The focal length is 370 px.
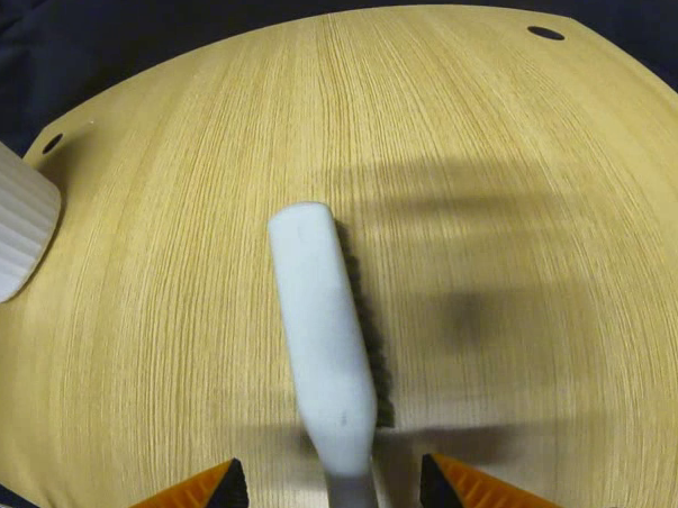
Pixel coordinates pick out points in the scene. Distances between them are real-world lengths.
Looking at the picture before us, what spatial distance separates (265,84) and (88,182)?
223 mm

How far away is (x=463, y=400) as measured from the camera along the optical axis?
0.155 m

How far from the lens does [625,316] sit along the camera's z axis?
15.6 cm

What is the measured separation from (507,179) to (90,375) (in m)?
0.334

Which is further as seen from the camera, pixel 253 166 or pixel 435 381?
pixel 253 166

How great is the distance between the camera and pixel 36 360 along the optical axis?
22.7cm

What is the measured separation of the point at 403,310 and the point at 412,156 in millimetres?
122

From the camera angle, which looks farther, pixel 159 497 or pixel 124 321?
pixel 124 321

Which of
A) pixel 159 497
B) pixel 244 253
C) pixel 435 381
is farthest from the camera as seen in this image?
pixel 244 253

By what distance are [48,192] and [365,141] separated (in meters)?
0.328

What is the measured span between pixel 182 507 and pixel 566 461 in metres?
0.178

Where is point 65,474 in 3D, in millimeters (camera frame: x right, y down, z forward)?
(-218, 187, 169)

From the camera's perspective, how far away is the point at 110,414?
190 mm

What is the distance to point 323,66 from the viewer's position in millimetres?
316

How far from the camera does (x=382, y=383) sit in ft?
0.552

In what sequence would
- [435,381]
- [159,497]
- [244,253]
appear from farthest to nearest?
[244,253] → [435,381] → [159,497]

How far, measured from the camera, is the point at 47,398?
0.206 meters

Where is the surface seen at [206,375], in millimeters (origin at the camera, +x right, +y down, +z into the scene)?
(-79, 81, 192)

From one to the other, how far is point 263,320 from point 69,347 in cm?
18.2

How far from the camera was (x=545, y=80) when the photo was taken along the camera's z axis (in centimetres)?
25.9

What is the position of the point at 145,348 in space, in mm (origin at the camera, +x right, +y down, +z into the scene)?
(-131, 69, 209)

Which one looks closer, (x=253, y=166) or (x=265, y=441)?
(x=265, y=441)

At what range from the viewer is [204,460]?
16.6cm
